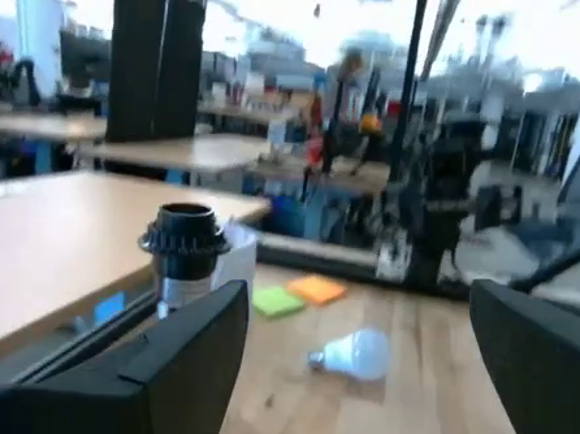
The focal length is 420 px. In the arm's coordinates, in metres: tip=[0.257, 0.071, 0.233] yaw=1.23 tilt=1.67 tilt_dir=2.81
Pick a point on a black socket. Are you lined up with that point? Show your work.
Black socket: pixel (184, 239)
Spot straight below the gripper: below the image
Gap right in the image ≈ -0.087 m
Gap up in the image ≈ 0.126 m
Image right, in the arm's axes = (cos(yaw), sin(yaw)) = (cos(1.23), sin(1.23)) = (0.334, 0.942)
Image up, in the arm's axes = (-sin(yaw), cos(yaw)) = (-0.942, 0.334)
Move = gap right × image right + gap up × image up = -0.087 × (0.334, 0.942) + 0.126 × (-0.942, 0.334) = (-0.148, -0.040) m
New position = tip + move = (0.257, 0.071) + (-0.148, -0.040) = (0.109, 0.031) m
Distance to move = √((-0.148)² + (-0.040)²) = 0.153 m
Lined up (within 0.02 m)? 0.153 ≥ 0.02, so no
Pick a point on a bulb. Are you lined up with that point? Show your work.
Bulb: pixel (354, 356)
Spot straight below the gripper: below the image
Gap right in the image ≈ 0.045 m
Gap up in the image ≈ 0.344 m
Image right, in the arm's axes = (cos(yaw), sin(yaw)) = (cos(1.23), sin(1.23)) = (0.334, 0.942)
Image up, in the arm's axes = (-sin(yaw), cos(yaw)) = (-0.942, 0.334)
Move = gap right × image right + gap up × image up = 0.045 × (0.334, 0.942) + 0.344 × (-0.942, 0.334) = (-0.309, 0.157) m
New position = tip + move = (0.257, 0.071) + (-0.309, 0.157) = (-0.052, 0.228) m
Distance to move = √((-0.309)² + 0.157²) = 0.347 m
Lined up (within 0.02 m)? 0.347 ≥ 0.02, so no
